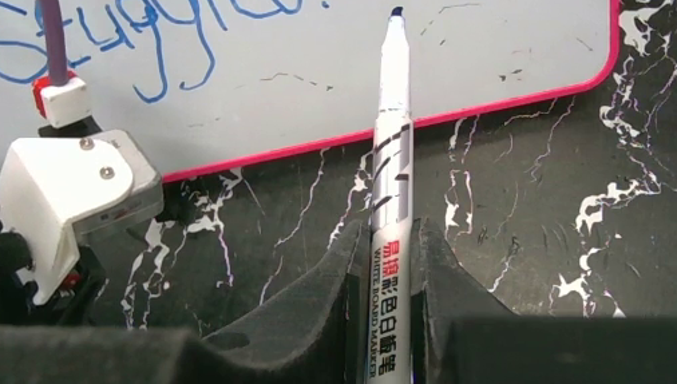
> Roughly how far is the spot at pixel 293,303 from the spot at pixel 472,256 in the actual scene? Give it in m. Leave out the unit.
0.291
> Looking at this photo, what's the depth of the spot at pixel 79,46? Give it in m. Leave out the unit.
0.345
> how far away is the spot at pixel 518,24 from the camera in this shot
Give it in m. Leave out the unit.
0.337
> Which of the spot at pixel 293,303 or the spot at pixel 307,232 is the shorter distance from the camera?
spot at pixel 293,303
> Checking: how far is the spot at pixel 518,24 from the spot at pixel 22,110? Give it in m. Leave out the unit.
0.299
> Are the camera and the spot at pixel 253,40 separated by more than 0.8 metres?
no
